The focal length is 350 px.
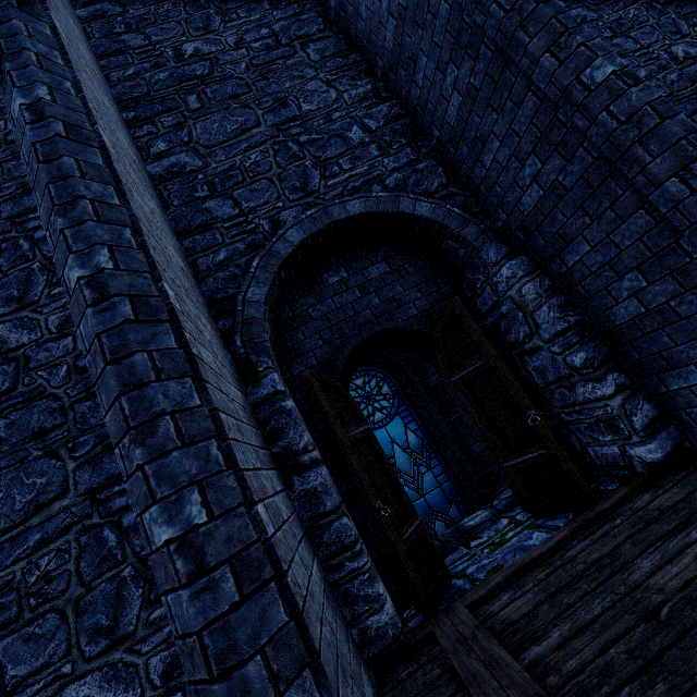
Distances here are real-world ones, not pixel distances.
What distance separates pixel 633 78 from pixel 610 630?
388 centimetres

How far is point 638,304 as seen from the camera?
10.6 feet

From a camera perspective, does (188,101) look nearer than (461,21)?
No

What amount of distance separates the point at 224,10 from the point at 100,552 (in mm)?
7710

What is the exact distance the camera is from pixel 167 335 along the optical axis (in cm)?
201

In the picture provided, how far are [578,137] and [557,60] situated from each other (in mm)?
648

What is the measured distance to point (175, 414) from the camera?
1.79 meters

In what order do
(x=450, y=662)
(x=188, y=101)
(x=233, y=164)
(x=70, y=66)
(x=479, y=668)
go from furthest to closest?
1. (x=188, y=101)
2. (x=233, y=164)
3. (x=70, y=66)
4. (x=450, y=662)
5. (x=479, y=668)

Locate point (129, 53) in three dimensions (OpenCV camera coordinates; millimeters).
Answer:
(-3284, -4408, 5215)

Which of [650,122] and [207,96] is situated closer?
[650,122]

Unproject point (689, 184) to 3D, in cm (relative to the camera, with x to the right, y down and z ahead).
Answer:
(248, -119, 253)

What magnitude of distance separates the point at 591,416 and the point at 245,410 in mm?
3620

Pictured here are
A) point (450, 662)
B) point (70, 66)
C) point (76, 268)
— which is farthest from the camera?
point (70, 66)

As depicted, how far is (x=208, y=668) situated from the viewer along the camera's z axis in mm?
1416

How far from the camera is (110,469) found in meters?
3.33

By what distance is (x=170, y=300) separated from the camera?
7.20 ft

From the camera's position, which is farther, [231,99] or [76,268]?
[231,99]

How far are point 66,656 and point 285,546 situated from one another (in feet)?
8.28

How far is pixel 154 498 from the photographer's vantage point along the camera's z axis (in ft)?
5.29

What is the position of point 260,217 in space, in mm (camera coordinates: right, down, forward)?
(-1091, -1633, 4336)

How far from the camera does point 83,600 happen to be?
2.99 meters

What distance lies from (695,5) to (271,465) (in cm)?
1020

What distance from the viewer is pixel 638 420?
3.44m
